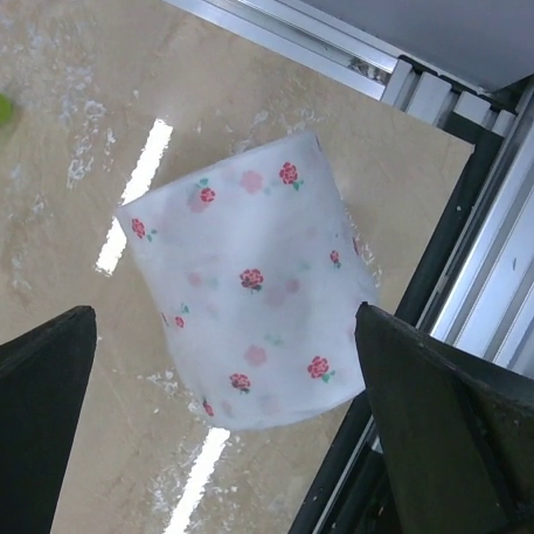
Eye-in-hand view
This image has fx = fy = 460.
What's the along-axis gap between the gripper tips and the metal table edge rail at pixel column 500, row 242?

117 mm

what sideways move puts the gripper in line with the metal table edge rail at pixel column 500, row 242?

Right 178 mm

